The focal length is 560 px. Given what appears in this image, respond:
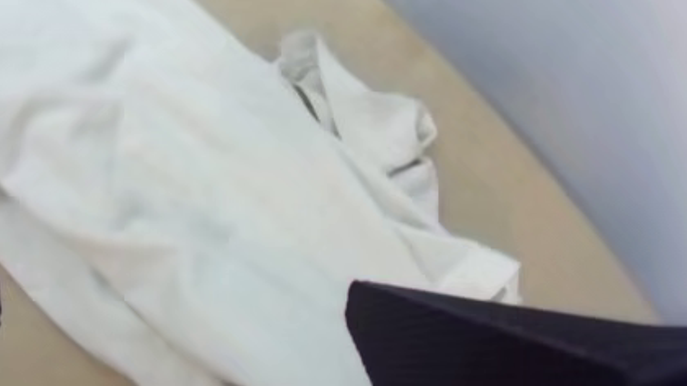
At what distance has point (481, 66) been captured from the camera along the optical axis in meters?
0.393

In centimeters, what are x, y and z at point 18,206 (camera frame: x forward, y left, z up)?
(21.0, 13.6, -0.8)

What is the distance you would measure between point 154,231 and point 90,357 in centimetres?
6.4

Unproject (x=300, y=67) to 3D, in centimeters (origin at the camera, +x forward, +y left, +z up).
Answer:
(28.1, 2.1, 6.3)

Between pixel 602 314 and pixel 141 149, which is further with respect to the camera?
pixel 602 314

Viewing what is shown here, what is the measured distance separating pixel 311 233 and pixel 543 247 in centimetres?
17.7

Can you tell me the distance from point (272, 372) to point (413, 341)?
118 mm

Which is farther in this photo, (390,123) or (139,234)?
(390,123)

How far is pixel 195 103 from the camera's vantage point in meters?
0.222

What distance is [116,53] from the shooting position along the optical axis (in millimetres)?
217

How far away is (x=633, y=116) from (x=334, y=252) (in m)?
0.248

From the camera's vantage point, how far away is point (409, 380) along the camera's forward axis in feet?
0.301

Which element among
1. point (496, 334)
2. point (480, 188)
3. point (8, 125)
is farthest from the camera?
point (480, 188)

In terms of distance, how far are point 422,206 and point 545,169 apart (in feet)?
0.445

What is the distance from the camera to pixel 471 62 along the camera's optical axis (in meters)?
0.396

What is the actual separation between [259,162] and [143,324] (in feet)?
0.265

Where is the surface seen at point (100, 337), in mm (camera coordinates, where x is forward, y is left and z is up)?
(205, 94, -60)

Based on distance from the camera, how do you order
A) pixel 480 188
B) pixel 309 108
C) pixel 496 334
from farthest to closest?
1. pixel 480 188
2. pixel 309 108
3. pixel 496 334

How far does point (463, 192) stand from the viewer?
325 millimetres

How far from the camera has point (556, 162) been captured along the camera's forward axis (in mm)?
409

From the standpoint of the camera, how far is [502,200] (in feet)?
1.105

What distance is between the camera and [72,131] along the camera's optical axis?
199 millimetres

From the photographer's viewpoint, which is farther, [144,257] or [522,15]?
[522,15]
